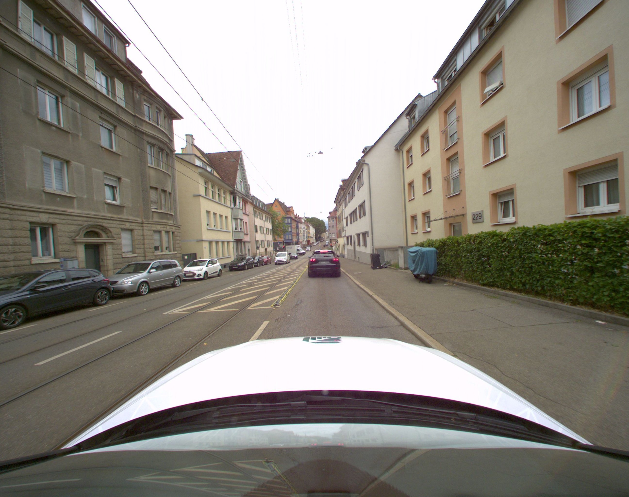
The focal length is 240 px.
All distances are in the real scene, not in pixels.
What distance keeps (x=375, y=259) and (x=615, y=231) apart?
12.5 m

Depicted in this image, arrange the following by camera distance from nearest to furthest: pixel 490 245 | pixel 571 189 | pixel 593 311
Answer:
pixel 593 311
pixel 490 245
pixel 571 189

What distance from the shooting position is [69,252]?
1162cm

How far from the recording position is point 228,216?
31.4m

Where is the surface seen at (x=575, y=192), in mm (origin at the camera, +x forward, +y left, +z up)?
(6931, -7560, 1592)

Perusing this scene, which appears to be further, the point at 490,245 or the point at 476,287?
the point at 476,287

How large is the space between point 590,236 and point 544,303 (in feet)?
5.14

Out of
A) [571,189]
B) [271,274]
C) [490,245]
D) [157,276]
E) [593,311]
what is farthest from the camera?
[271,274]

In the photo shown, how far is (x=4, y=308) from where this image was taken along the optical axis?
5994 millimetres

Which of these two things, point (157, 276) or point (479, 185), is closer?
point (479, 185)

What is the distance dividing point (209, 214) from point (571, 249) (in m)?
28.0

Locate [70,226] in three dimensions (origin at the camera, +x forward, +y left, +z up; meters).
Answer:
(11.77, 12.45, 1.01)

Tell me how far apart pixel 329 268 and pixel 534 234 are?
9.44 metres

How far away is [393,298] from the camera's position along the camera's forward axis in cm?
705

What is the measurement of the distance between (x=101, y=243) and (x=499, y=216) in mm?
20373

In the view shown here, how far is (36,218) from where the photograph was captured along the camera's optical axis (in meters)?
10.4

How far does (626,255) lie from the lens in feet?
11.8

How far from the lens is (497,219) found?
9.96 m

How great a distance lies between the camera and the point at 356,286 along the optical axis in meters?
10.4

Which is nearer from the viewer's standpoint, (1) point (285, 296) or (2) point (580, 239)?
(2) point (580, 239)

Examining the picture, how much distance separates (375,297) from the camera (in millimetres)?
7306

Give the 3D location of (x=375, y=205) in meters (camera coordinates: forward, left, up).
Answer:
(20.55, -4.91, 3.55)

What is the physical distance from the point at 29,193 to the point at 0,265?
3.23m
